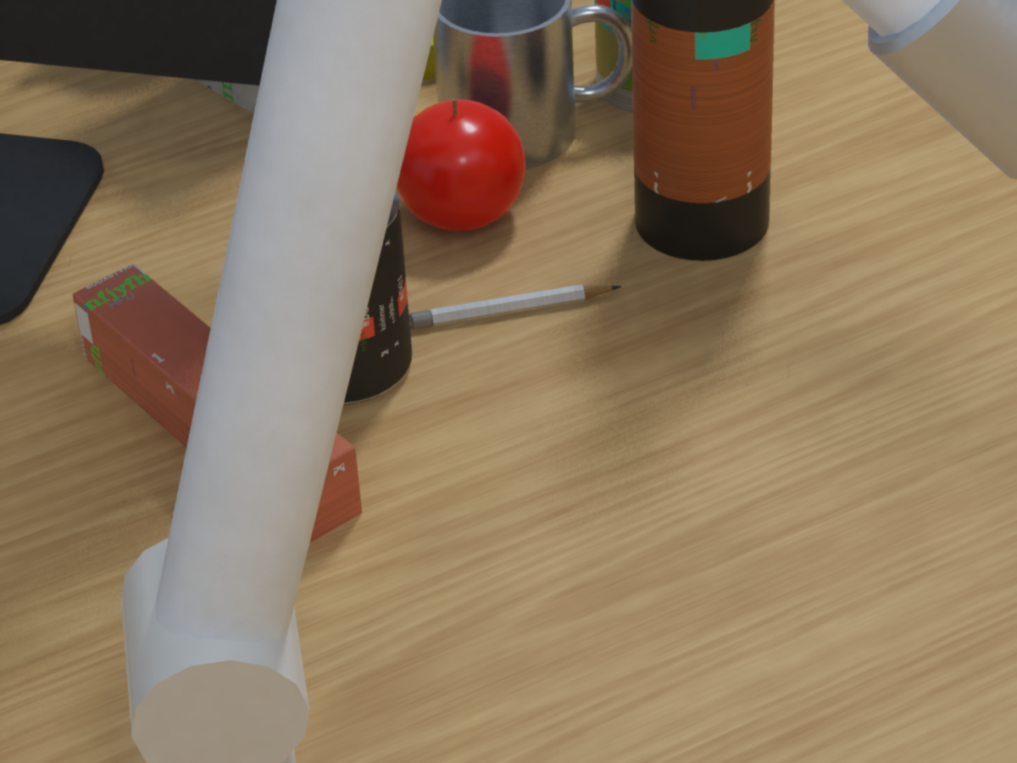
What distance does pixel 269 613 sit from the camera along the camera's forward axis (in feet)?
3.433

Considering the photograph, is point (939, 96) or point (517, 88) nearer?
point (939, 96)

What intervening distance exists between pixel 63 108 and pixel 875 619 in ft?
2.081

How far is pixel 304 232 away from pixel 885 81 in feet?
2.559

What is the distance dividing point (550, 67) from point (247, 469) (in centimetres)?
60.8

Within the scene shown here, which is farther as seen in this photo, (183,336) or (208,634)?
(183,336)

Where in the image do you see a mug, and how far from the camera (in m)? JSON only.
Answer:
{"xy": [524, 64], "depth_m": 1.542}

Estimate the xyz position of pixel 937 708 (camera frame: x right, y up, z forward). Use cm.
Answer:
(19.7, -15.0, 125.5)

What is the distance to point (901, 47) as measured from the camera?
98.0 cm

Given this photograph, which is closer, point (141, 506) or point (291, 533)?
point (291, 533)

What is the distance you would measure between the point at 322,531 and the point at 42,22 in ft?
1.051

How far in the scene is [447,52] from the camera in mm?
1552

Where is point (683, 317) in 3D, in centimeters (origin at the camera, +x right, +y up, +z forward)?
(9.5, 3.5, 147.9)

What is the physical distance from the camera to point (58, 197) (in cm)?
157.0

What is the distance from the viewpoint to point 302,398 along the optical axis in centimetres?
97.8

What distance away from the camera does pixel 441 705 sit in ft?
4.163

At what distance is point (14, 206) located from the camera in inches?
61.64

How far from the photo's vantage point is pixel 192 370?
1391mm
